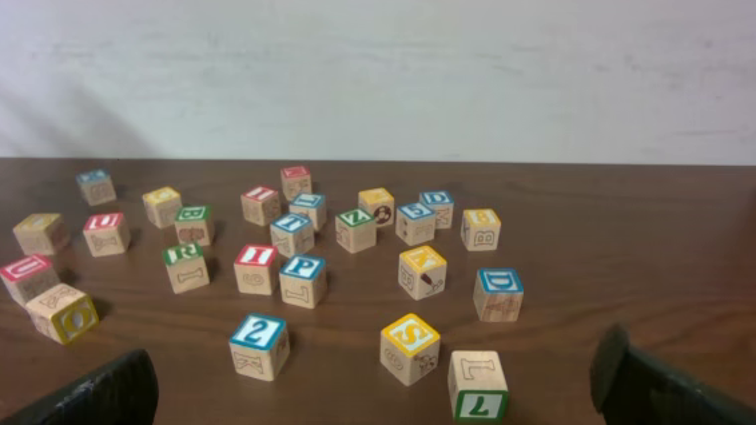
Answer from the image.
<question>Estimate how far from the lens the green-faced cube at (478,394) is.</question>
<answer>That's 0.251 meters.</answer>
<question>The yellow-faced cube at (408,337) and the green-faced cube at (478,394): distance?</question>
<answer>Somewhere around 0.056 meters.</answer>
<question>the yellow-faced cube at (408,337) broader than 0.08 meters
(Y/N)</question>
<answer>N</answer>
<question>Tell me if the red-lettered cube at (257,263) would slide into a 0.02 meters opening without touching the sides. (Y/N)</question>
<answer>N</answer>
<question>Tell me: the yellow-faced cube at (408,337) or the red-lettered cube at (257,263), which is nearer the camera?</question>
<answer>It's the yellow-faced cube.</answer>
